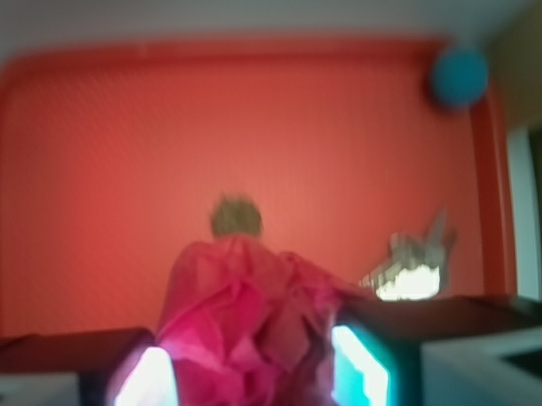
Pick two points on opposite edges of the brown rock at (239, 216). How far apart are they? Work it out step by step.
True size ≈ 3.7 cm
Opposite edges: (211, 216), (260, 216)
Size in the image = 260 - 211 = 49 px
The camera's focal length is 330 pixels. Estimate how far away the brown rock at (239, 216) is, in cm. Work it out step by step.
Distance = focal length · true size / size in the image = 330 · 3.7 / 49 = 24.9 cm
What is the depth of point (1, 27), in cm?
23.9
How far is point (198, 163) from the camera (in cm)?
25.5
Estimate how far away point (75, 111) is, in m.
0.258
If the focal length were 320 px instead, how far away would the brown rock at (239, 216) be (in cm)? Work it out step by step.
Distance = focal length · true size / size in the image = 320 · 3.7 / 49 = 24.2 cm
